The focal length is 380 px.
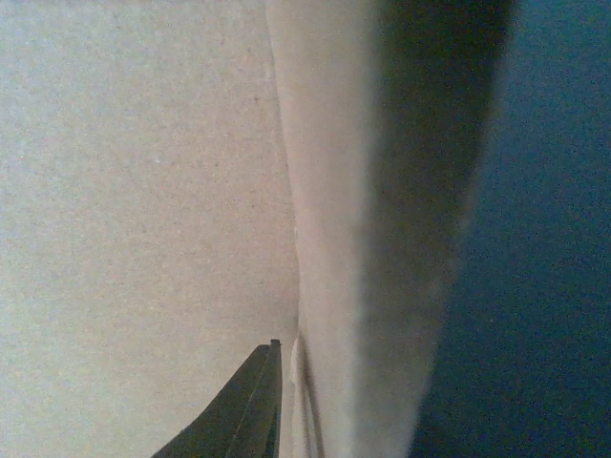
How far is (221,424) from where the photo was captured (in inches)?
2.19

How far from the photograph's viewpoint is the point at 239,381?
7.0 cm
